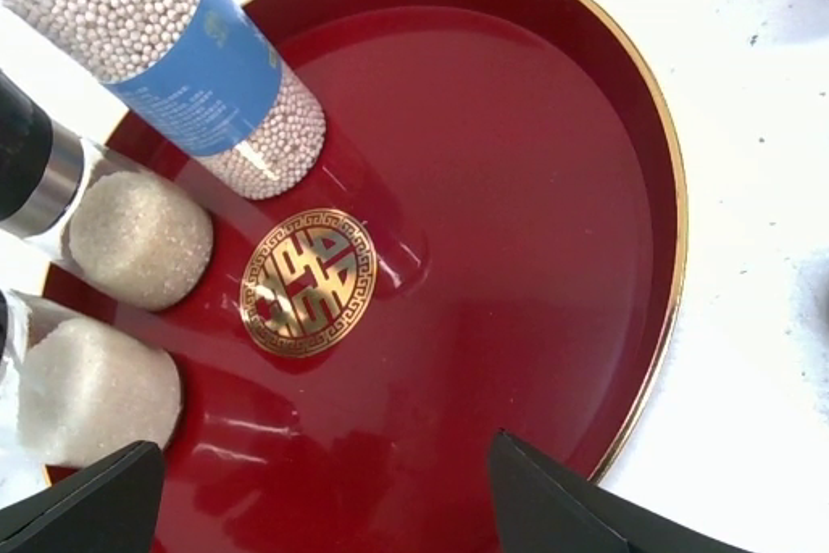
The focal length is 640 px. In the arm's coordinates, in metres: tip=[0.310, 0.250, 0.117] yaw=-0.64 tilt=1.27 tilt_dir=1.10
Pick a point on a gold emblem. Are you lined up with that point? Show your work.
Gold emblem: at (307, 281)
Going straight down, the gripper lands at: (455, 500)
Offset right in the picture ≈ -0.060 m
Offset up in the picture ≈ 0.100 m
Picture right, in the arm's axes = (cos(yaw), sin(yaw)) = (cos(-0.64), sin(-0.64)) = (0.802, -0.597)
Picture up, in the arm's axes = (-sin(yaw), cos(yaw)) = (0.597, 0.802)
Move = offset right * picture right + offset up * picture up = -0.060 * (0.802, -0.597) + 0.100 * (0.597, 0.802) = (0.012, 0.116) m
Goal = tip + move = (0.310, 0.250) + (0.012, 0.116) = (0.322, 0.366) m
Length of the move = sqrt(0.012^2 + 0.116^2) = 0.117 m
Lined up (within 0.02 m)? 0.117 >= 0.02, so no
